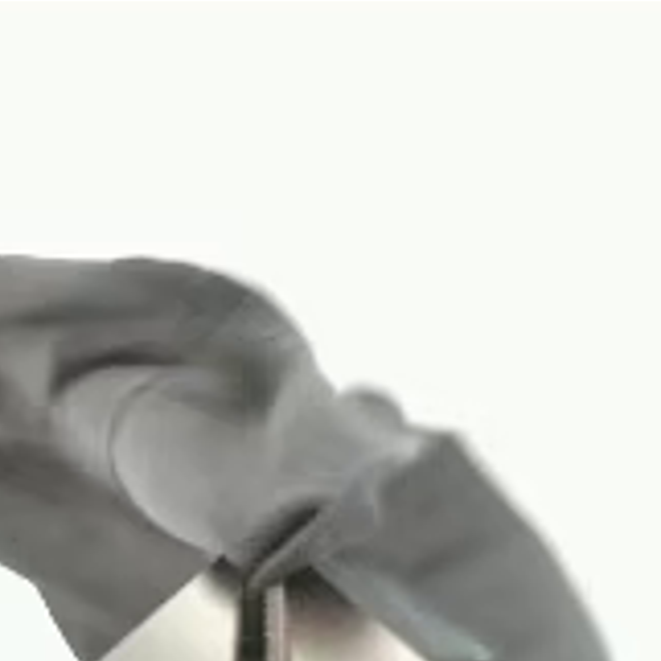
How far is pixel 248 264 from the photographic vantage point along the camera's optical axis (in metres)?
0.515

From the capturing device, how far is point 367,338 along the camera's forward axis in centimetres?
46.4

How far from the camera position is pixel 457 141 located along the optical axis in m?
0.451

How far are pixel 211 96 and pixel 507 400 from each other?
0.252 meters

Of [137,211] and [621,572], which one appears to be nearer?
[621,572]

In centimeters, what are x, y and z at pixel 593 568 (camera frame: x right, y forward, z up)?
(10.4, 37.9, -9.5)

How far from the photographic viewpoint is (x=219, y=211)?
0.532 meters

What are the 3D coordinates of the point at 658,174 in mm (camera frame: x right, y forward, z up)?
(132, 400, 63)

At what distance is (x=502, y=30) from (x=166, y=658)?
37.2 centimetres

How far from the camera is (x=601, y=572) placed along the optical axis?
37.7 centimetres

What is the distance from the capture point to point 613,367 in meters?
0.399

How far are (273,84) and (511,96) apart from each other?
0.459 ft

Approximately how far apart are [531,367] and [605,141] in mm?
99

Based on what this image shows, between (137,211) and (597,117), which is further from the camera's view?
(137,211)

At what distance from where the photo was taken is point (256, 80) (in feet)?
1.720

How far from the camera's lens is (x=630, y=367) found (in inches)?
15.57

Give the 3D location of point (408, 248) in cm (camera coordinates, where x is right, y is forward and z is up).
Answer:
(3.7, 46.1, 3.9)

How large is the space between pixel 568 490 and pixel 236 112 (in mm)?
278

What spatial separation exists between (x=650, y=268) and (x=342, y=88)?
18.3 centimetres

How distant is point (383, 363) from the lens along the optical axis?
0.456 metres

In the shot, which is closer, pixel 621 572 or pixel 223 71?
pixel 621 572
